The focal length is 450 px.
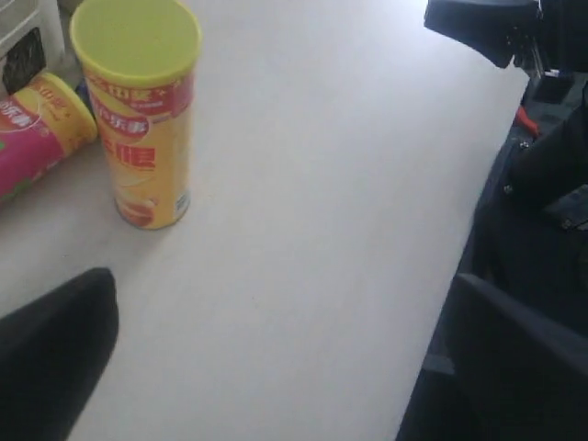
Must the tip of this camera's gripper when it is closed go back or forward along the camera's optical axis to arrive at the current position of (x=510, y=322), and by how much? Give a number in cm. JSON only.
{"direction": "back", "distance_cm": 3.0}

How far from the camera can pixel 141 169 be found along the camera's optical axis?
31.9 centimetres

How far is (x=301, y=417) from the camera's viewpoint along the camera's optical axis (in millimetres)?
370

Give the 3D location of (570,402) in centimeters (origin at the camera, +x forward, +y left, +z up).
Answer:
(7.1, -4.3, -3.1)

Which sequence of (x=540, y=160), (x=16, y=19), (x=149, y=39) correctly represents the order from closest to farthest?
(x=149, y=39) < (x=16, y=19) < (x=540, y=160)

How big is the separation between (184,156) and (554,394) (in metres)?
0.29

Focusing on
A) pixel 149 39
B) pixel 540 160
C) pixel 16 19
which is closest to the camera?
pixel 149 39

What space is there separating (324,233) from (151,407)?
0.699ft

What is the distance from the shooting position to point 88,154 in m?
0.44

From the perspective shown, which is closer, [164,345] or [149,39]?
[149,39]

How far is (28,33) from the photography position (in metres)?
0.36

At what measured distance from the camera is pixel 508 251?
473mm

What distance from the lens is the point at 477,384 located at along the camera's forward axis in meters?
0.10

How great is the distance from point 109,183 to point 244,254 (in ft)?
0.48

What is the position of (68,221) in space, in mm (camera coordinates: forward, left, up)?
(412, 202, -20)

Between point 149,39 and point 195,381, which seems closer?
point 149,39

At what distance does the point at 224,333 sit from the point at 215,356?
1.9 cm

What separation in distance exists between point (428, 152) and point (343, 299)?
209mm

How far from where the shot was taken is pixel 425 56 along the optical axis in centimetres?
59.3

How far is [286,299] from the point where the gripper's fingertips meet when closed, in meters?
0.30

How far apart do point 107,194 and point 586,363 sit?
0.42 m

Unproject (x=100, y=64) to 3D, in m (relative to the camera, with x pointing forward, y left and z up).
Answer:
(0.237, 0.099, 0.070)

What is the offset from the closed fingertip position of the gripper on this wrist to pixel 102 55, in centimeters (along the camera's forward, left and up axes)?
(12.0, 10.1, 10.8)

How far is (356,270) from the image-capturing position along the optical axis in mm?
439

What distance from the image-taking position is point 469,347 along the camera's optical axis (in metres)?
0.11

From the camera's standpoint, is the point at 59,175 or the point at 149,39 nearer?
the point at 149,39

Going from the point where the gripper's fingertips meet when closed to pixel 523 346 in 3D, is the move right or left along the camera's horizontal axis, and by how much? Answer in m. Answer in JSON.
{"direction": "right", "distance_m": 0.041}
